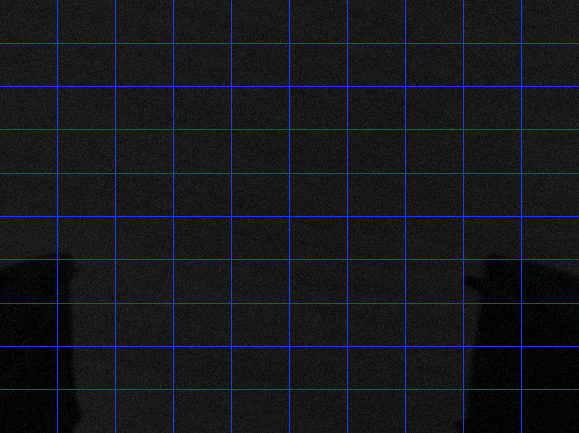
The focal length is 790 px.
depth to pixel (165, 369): 17.3 cm.
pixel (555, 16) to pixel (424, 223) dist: 11.0 cm.
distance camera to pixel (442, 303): 19.3 cm.
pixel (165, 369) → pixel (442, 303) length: 6.8 cm.
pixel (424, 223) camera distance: 21.0 cm.
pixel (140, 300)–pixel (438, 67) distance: 12.6 cm.
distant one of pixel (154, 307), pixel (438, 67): Pixel (438, 67).
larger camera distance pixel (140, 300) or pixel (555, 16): Pixel (555, 16).
